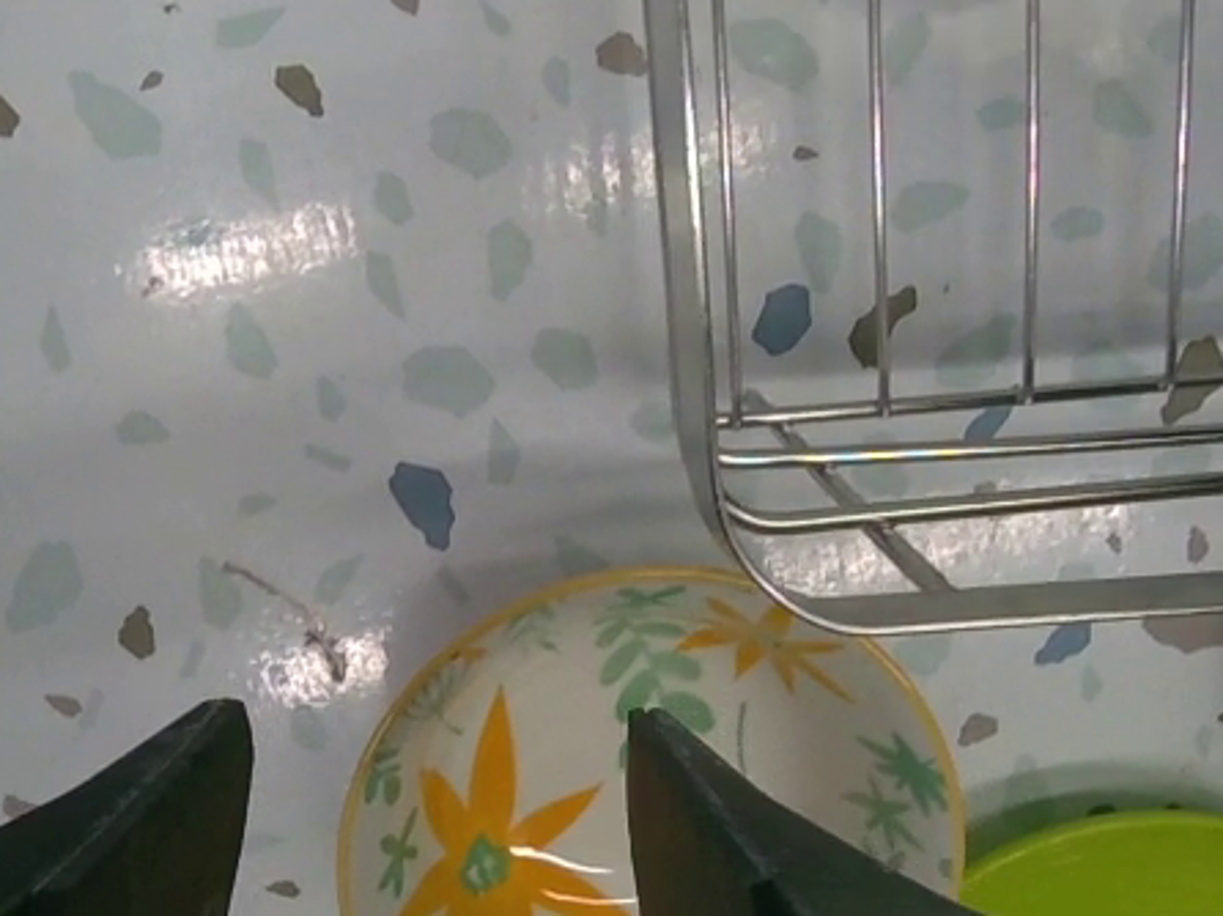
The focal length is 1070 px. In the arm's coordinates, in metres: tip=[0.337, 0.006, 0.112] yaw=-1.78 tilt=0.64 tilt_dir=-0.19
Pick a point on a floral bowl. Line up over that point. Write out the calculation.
Floral bowl: pixel (486, 881)
Where the gripper would land: (459, 566)
Gap right in the picture: about 0.007 m
Gap up in the picture: about -0.071 m
Picture right, in the arm's axes = (cos(yaw), sin(yaw)) = (cos(-1.78), sin(-1.78)) = (-0.208, -0.978)
Picture up, in the arm's axes = (-sin(yaw), cos(yaw)) = (0.978, -0.208)
Move = gap right * picture right + gap up * picture up = 0.007 * (-0.208, -0.978) + (-0.071) * (0.978, -0.208) = (-0.071, 0.008) m
New position = tip + move = (0.337, 0.006) + (-0.071, 0.008) = (0.266, 0.014) m
Length of the move = sqrt((-0.071)^2 + 0.008^2) = 0.071 m
Lined up to begin with (within 0.02 m)? 0.071 >= 0.02, so no
